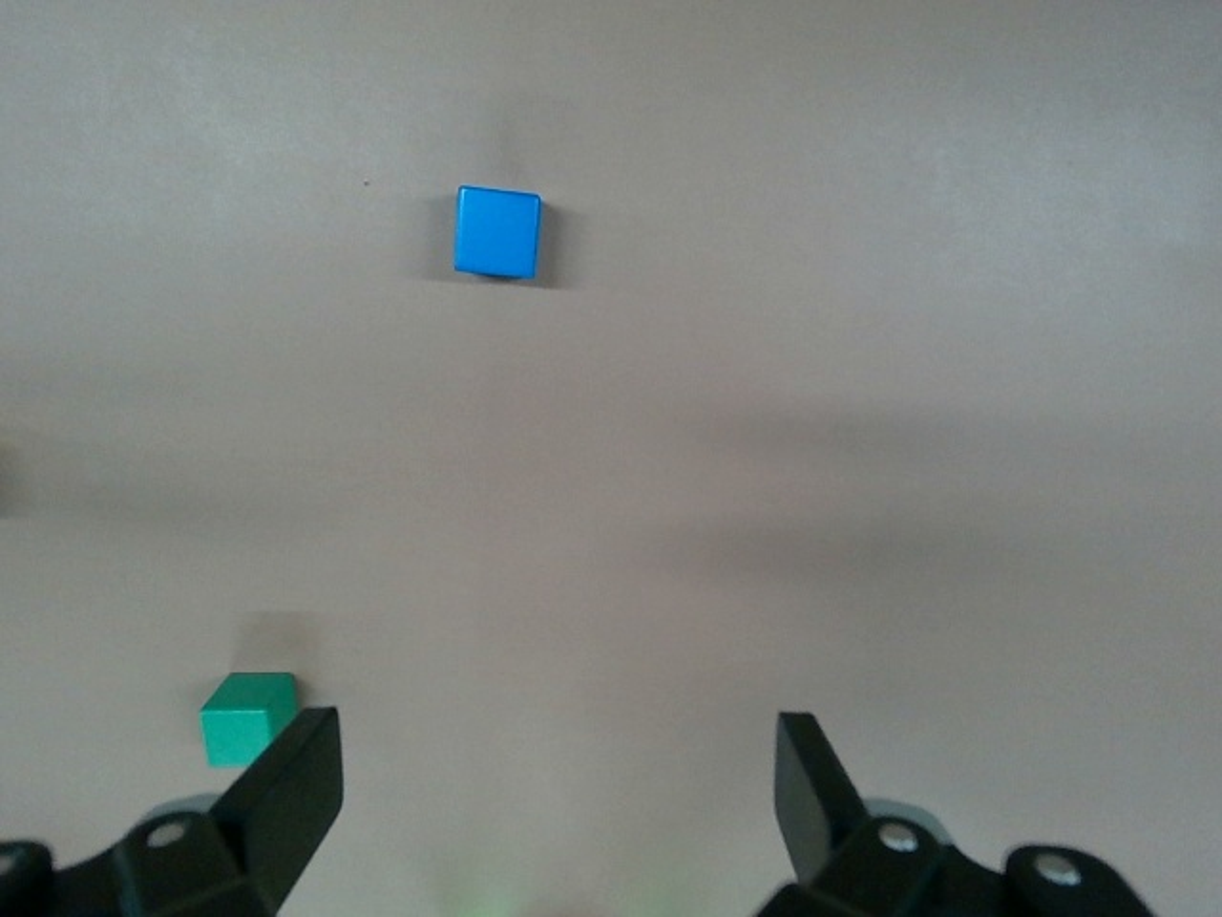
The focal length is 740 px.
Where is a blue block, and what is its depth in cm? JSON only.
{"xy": [499, 220], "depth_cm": 44.3}
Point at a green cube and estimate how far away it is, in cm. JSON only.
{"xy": [252, 705], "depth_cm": 53.0}
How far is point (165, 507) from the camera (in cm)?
52.9
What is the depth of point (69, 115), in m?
0.46
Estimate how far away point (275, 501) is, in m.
0.53
